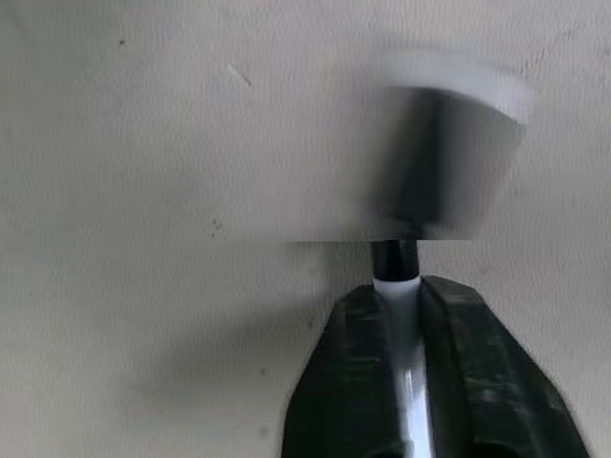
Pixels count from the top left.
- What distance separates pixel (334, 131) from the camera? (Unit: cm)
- 9 cm
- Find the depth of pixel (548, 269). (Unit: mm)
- 100 mm
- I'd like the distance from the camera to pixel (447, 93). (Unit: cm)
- 9 cm
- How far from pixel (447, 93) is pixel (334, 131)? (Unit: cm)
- 2 cm
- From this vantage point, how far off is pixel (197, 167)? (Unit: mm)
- 99 mm
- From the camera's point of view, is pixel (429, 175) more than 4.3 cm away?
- yes
